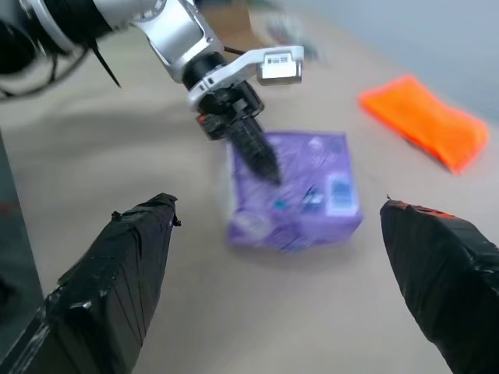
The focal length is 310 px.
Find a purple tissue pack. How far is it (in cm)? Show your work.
Position in the image: (302, 213)
Edges: (228, 192), (356, 192)
Apparent size = 356 − 228 = 128 px
True size ≈ 11.2 cm
Distance from the camera = focal length × true size ÷ apparent size = 310 × 11.2 ÷ 128 = 27.1 cm
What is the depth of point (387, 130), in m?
0.470
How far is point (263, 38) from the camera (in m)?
0.609
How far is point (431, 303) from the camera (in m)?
0.073
